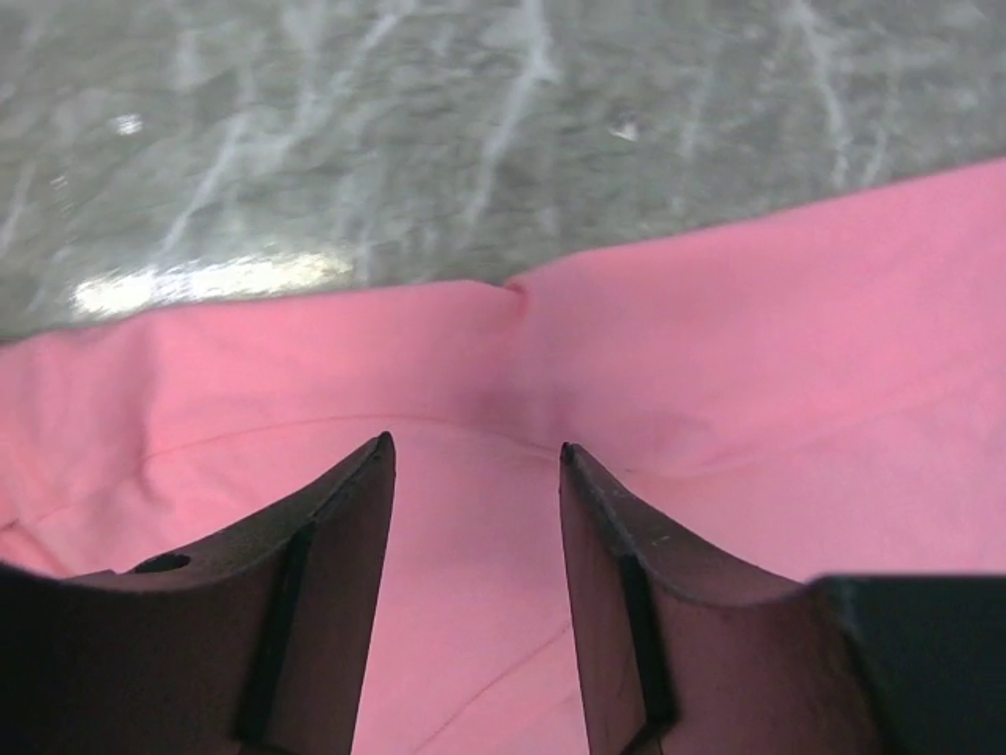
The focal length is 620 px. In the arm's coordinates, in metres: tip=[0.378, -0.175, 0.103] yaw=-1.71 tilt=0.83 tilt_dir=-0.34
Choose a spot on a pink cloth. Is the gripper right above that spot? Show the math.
Pink cloth: at (788, 376)
Going straight down, the gripper lands at: (436, 410)
Offset right in the picture ≈ 0.151 m
Offset up in the picture ≈ 0.013 m
Picture right, in the arm's axes = (cos(yaw), sin(yaw)) = (cos(-1.71), sin(-1.71)) = (-0.139, -0.990)
Picture up, in the arm's axes = (-sin(yaw), cos(yaw)) = (0.990, -0.139)
Move = offset right × picture right + offset up × picture up = 0.151 × (-0.139, -0.990) + 0.013 × (0.990, -0.139) = (-0.008, -0.151) m
New position = tip + move = (0.378, -0.175) + (-0.008, -0.151) = (0.370, -0.326) m
Length of the move = √((-0.008)² + (-0.151)²) = 0.151 m
Lined up (within 0.02 m)? 0.151 ≥ 0.02, so no
